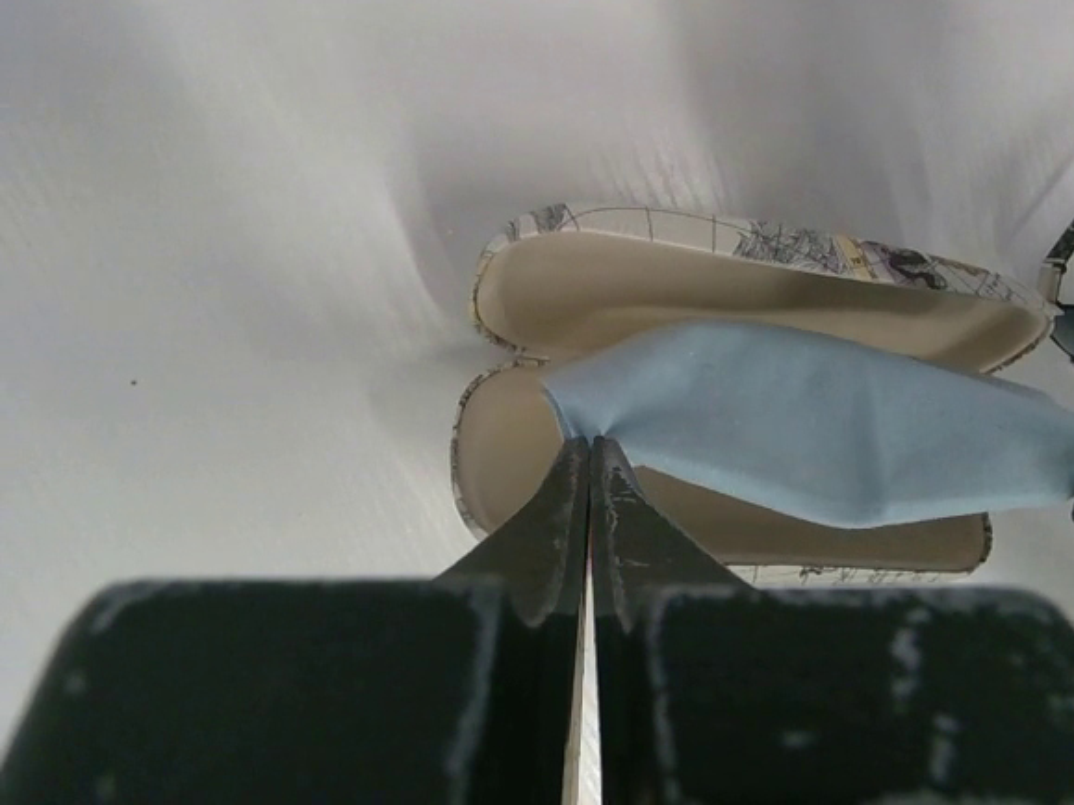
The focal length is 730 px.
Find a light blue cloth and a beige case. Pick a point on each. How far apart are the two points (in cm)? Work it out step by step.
Light blue cloth: pixel (822, 429), depth: about 16.3 cm
Beige case: pixel (575, 277), depth: about 16.8 cm
Gap across the image: about 6.5 cm
Depth gap = 16.8 - 16.3 = 0.5 cm
Distance = sqrt(gap across the image^2 + depth gap^2) = sqrt(6.5^2 + 0.5^2) = 6.5 cm
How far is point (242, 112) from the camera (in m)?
0.18
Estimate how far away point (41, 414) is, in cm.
18.2
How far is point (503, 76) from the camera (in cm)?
19.2
